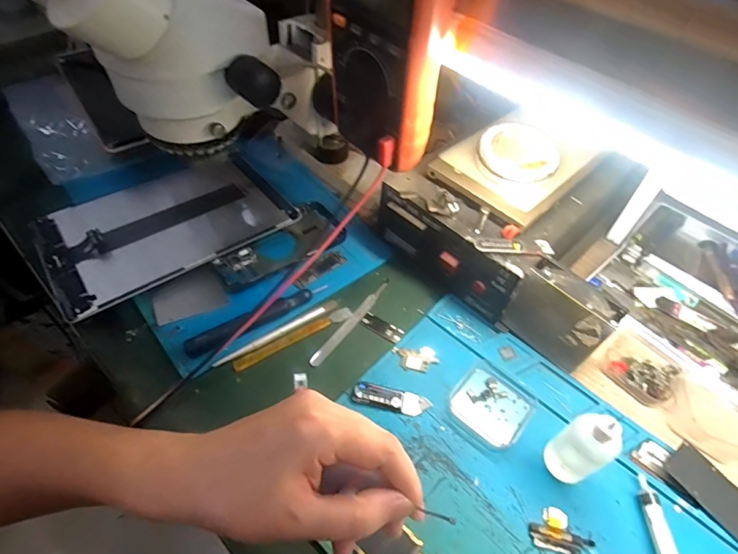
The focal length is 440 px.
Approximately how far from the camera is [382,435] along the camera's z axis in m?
0.235

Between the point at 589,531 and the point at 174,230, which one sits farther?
the point at 174,230

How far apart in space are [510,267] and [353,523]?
24.0cm

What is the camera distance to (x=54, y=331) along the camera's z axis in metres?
1.063

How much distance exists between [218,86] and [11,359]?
109.6 cm

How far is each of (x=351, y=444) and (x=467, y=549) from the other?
0.161 m

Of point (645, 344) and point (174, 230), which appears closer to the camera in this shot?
point (645, 344)

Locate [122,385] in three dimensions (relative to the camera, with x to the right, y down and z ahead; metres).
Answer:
(-0.212, 0.094, 0.379)

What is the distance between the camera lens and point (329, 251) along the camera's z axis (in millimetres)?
478

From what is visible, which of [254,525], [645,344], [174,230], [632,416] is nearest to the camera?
[254,525]

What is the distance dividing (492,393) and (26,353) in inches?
45.79

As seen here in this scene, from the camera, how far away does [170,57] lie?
0.981 feet

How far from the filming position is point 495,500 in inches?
13.31

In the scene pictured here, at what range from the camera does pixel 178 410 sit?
0.368 metres

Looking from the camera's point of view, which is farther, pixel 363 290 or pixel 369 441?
pixel 363 290

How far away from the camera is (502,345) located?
1.379 feet

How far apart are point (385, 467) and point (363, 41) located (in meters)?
0.271

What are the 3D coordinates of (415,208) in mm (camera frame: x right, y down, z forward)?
(45, -66, 427)

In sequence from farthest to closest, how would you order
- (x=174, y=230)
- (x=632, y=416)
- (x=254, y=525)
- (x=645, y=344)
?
(x=174, y=230), (x=645, y=344), (x=632, y=416), (x=254, y=525)

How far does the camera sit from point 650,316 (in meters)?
0.460

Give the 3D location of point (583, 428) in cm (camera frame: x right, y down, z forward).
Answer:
(15.3, 10.8, 31.4)

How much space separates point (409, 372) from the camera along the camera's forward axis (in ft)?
1.318

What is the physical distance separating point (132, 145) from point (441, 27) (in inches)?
15.50
